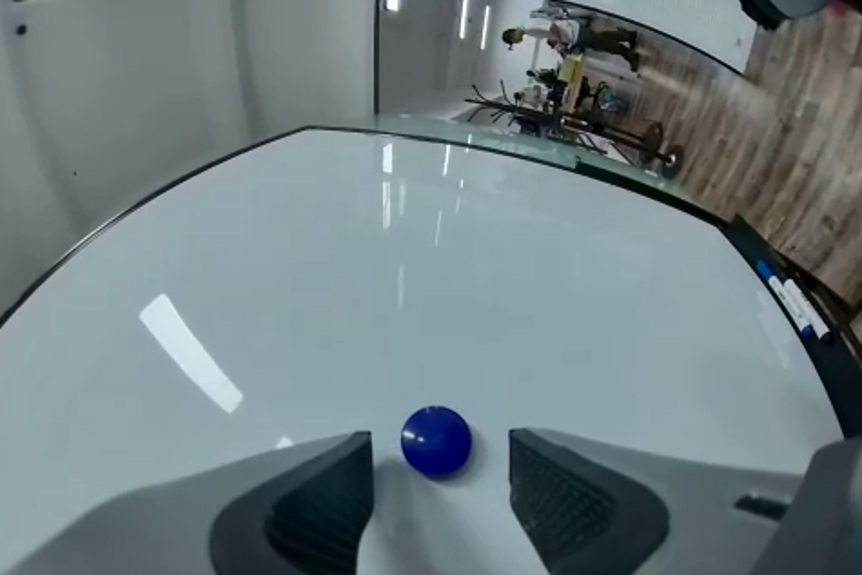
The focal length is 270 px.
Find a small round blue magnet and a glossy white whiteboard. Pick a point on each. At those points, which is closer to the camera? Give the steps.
Small round blue magnet: at (436, 443), depth ≈ 10.0 cm
Glossy white whiteboard: at (411, 294), depth ≈ 18.1 cm
Compare the depths: 10.0 < 18.1
Answer: small round blue magnet
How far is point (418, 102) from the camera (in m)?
2.01
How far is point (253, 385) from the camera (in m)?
0.12
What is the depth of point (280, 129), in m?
1.98
